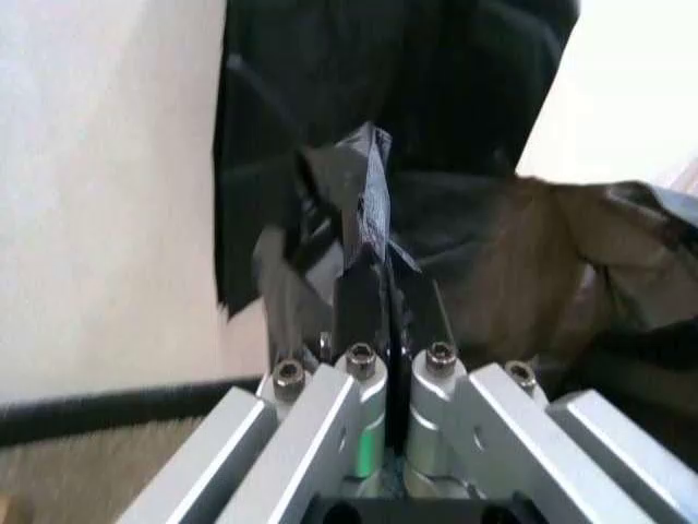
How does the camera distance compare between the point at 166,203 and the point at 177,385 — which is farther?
the point at 177,385

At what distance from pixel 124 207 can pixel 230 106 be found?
0.152 m

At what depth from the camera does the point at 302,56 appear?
0.816ft

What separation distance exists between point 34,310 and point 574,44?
0.584 metres

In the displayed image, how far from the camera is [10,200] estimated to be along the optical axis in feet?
0.922

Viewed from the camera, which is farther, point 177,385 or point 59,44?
point 177,385

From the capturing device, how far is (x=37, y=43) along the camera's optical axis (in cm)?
23.9

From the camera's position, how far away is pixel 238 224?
28.3 cm

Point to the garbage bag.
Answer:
(360, 202)

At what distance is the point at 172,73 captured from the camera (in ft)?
0.898

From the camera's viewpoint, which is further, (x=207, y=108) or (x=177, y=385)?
(x=177, y=385)

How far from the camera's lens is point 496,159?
346 mm

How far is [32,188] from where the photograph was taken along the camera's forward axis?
0.282 meters

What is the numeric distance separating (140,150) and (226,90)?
11.6 centimetres

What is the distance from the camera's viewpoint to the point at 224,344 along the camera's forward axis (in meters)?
0.435

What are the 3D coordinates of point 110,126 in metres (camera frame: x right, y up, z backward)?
(-0.194, 0.085, -0.278)

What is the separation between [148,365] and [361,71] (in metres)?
0.348

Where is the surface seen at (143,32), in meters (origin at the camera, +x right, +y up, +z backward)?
(-0.154, 0.130, -0.254)
